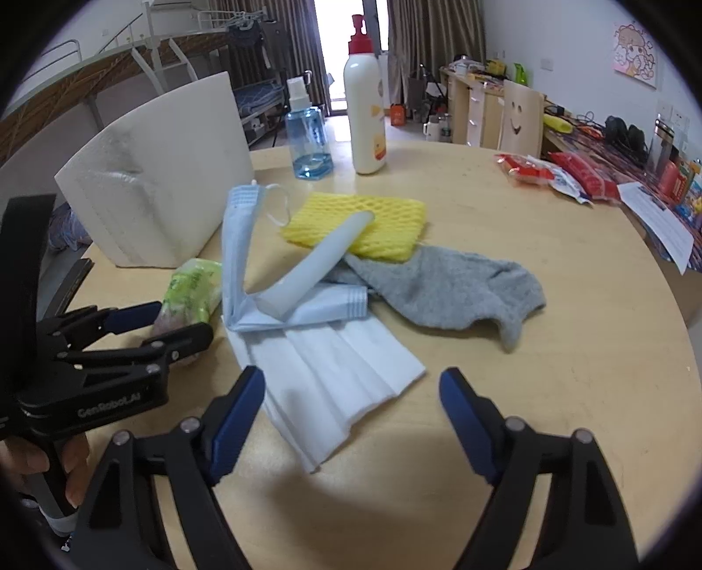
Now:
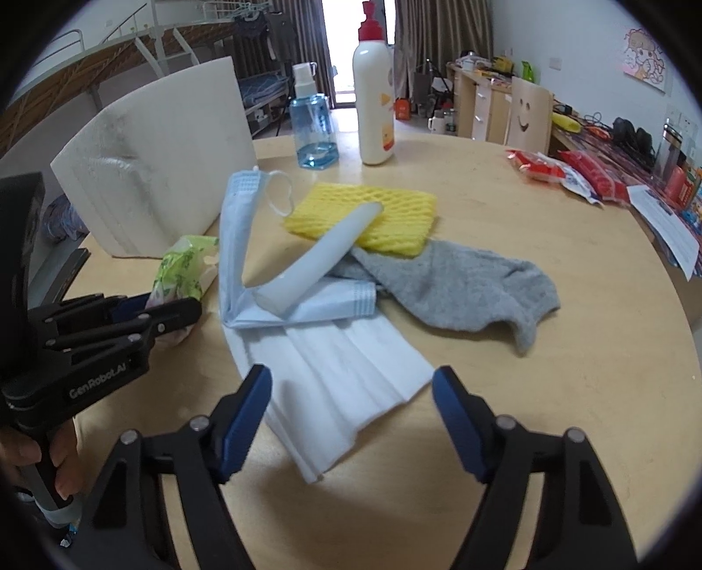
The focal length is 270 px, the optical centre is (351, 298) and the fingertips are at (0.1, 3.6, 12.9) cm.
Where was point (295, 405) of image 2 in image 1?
[296, 403]
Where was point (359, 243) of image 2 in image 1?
[352, 250]
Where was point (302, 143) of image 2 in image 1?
[297, 154]
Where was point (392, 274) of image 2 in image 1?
[382, 278]
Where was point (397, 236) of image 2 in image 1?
[387, 242]
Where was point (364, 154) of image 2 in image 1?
[357, 164]
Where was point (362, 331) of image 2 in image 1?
[355, 332]
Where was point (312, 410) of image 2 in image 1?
[311, 406]
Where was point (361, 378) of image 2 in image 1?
[356, 375]
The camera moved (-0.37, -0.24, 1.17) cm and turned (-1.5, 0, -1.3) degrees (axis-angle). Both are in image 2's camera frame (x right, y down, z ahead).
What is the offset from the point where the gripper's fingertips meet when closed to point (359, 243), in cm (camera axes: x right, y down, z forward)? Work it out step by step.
In image 1: (352, 250)
Lens distortion: small
Corrected for the turn = (352, 250) rotated by (1.5, 0, 1.3) degrees = (353, 243)
Shift in x = 353 - 359 = -6 px, too small to triangulate
Depth by eye ~ 17.1 cm
Right of the camera = (x - centre x) * depth / focal length = (359 - 351) * 17.1 / 270 = 0.5 cm
Down from the camera = (y - centre y) * depth / focal length = (243 - 298) * 17.1 / 270 = -3.5 cm
Offset = (right, down, depth) - fingertips = (0.5, -3.5, 17.1) - (0.1, 3.6, 12.9) = (0.4, -7.1, 4.2) cm
Between the fingers? no
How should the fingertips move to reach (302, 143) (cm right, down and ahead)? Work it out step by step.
In image 1: (297, 154)
Lens distortion: too large to triangulate
Depth by eye ~ 26.0 cm
Right of the camera ~ -5.5 cm
Down from the camera ~ -17.3 cm
Offset = (right, down, depth) - fingertips = (-5.5, -17.3, 26.0) - (0.1, 3.6, 12.9) = (-5.6, -20.9, 13.1) cm
Between the fingers? no
